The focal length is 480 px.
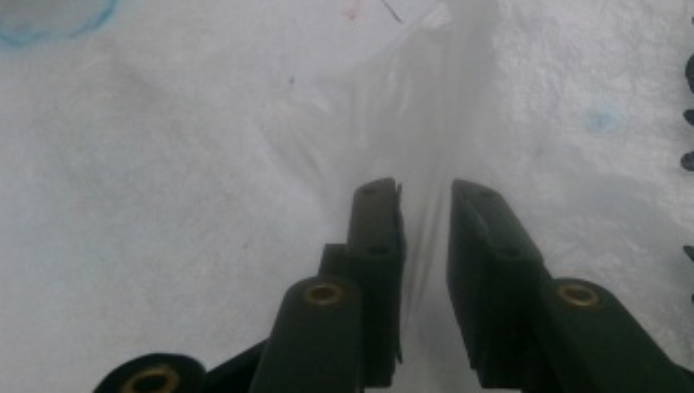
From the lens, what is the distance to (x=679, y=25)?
0.150m

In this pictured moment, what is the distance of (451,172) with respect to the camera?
0.418 ft

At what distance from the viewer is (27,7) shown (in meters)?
0.206

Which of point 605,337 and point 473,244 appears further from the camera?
point 473,244

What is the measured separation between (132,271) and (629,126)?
0.489ft

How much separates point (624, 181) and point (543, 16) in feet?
0.229

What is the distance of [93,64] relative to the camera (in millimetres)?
184

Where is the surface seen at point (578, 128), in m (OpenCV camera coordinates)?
(0.069, -0.020, 0.137)

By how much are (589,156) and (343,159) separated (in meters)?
0.072

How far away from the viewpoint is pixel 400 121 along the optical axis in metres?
0.150

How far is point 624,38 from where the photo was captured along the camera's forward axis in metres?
0.152

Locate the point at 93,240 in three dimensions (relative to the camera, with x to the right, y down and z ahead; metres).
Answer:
(-0.074, 0.013, 0.146)

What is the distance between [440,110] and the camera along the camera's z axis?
0.149 m

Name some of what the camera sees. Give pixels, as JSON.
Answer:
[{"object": "clear film", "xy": [427, 152]}]

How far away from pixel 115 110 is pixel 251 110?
0.159 feet

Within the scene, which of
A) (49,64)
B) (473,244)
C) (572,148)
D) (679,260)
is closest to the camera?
(473,244)

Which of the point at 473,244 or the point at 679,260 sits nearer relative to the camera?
the point at 473,244

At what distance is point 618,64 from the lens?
147 mm
